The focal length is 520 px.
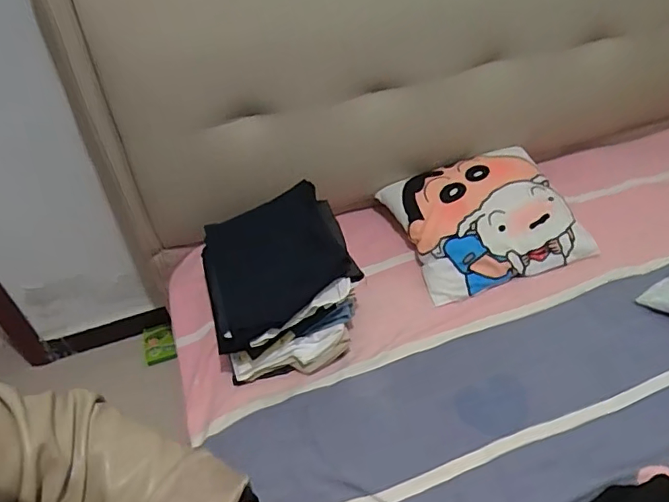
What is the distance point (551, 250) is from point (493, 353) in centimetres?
30.3

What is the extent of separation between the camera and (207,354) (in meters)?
1.096

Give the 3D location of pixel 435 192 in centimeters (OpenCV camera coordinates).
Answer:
(24.1, -14.1, 125.4)

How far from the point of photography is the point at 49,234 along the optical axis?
1.422 metres

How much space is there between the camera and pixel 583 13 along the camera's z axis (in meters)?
1.441

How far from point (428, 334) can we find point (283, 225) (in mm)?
399

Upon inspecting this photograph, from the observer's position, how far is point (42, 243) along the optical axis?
1444 millimetres

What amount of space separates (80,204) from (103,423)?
1.131 m

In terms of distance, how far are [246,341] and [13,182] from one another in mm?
826

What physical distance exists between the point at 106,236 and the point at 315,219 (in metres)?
0.756

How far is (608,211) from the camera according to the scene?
1382 millimetres

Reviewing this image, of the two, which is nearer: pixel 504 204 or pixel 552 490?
pixel 552 490

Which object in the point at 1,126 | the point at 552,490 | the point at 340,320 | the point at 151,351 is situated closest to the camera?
the point at 552,490

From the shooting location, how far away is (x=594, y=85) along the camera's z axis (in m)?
1.558

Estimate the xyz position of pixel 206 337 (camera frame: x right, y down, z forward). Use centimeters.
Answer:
(-27.6, 18.7, 113.1)

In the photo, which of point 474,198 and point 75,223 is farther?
point 75,223

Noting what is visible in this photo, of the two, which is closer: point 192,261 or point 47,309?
point 192,261

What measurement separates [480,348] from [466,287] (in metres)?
0.156

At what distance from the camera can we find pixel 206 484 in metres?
0.331

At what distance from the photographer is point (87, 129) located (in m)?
1.132

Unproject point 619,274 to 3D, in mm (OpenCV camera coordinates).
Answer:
(634, 52, 1165)

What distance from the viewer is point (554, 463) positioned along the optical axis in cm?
89.6

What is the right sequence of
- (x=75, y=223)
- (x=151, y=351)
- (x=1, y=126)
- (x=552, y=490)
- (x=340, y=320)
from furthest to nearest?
(x=151, y=351)
(x=75, y=223)
(x=1, y=126)
(x=340, y=320)
(x=552, y=490)
